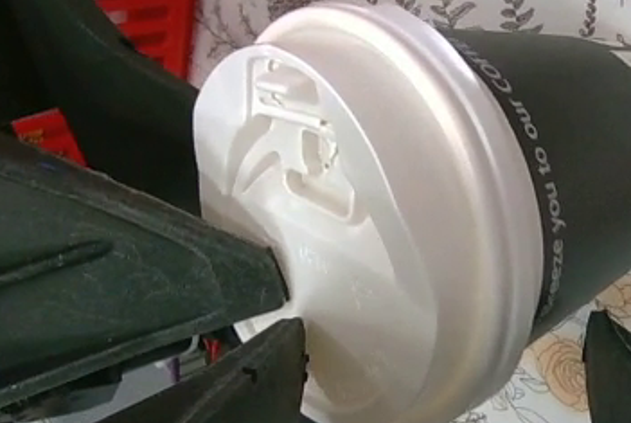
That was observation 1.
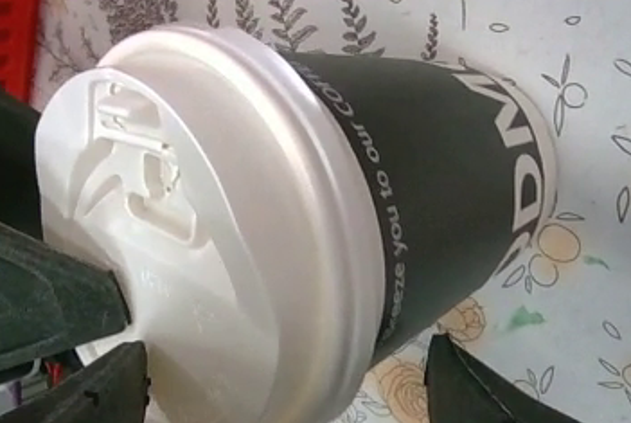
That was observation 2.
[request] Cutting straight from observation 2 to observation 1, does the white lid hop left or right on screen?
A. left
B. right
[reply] B
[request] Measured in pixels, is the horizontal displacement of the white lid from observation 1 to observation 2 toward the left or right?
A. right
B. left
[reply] B
